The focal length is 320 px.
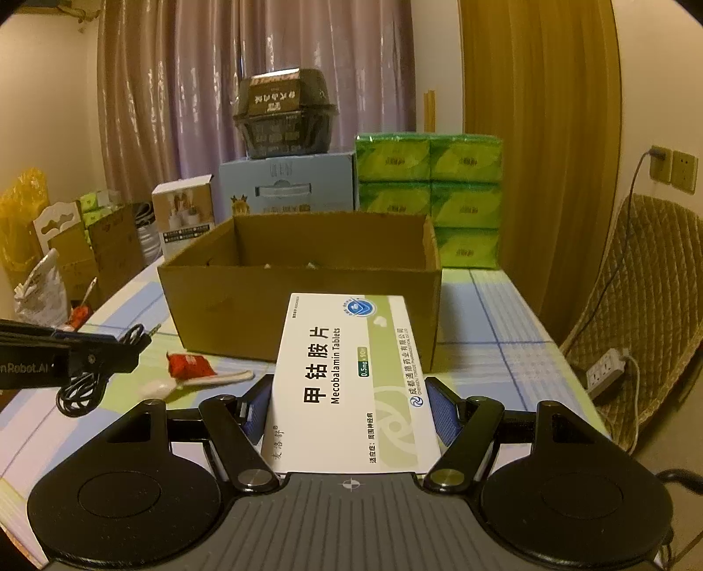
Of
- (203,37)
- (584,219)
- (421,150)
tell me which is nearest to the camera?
(421,150)

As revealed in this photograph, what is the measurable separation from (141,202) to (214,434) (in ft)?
6.65

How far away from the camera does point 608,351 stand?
62.0cm

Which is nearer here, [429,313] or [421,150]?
[429,313]

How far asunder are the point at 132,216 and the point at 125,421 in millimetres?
1569

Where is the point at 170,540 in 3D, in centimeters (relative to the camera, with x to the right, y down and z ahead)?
(-2.8, 3.8, 3.7)

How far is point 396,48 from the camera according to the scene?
3.886ft

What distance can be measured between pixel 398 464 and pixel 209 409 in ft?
0.17

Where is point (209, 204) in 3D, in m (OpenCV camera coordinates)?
(-0.286, -0.207, 0.629)

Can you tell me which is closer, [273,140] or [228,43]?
[273,140]

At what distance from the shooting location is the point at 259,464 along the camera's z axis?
6.0 centimetres

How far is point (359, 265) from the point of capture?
54.1 centimetres

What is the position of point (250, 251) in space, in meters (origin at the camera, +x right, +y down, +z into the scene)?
(-0.170, -0.093, 0.563)

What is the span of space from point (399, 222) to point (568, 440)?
45.8 centimetres

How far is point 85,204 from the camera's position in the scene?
115.1 cm

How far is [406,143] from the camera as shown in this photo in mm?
518

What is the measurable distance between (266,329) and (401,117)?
1.42 meters

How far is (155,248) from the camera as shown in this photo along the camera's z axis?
142.7 cm

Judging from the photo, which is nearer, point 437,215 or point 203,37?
point 437,215

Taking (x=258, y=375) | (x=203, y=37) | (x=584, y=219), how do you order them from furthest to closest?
(x=203, y=37), (x=584, y=219), (x=258, y=375)

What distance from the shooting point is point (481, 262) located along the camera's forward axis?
0.60m

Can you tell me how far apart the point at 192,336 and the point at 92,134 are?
1.99 meters

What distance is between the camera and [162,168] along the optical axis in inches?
57.64
